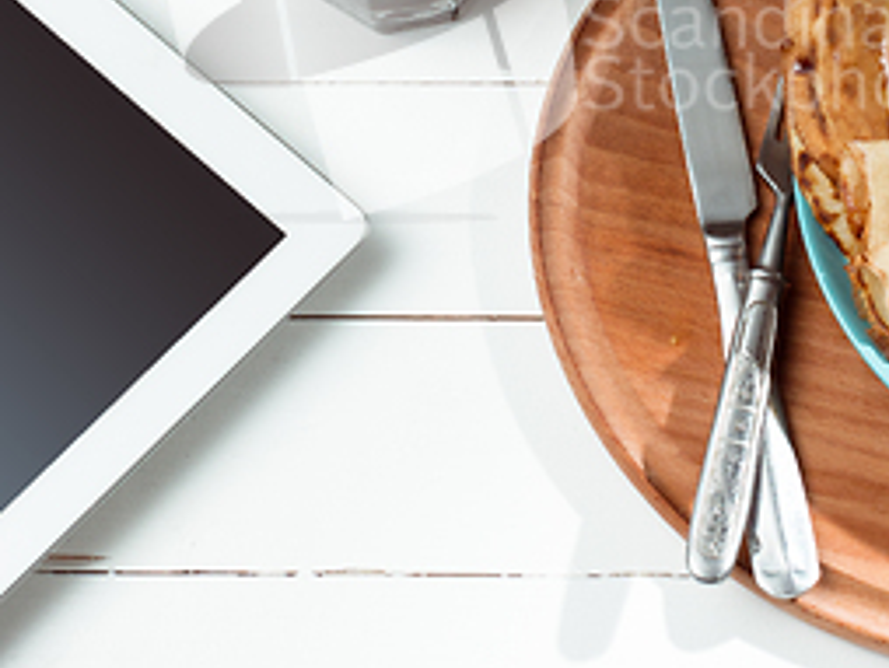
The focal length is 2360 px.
Input: Could you tell me whether the silver fork would fit into a gap 30 mm wide?
Output: Yes.
Input: What's the depth to the butter knife at <722, 218> (millimeters)? Roughly is fine.
Output: 692 mm.
Input: How far would I have to move to get from the butter knife at <722, 218> to the silver fork at <754, 403> in a straight line (millimeters)? Roughly is fine.
Output: 58 mm.
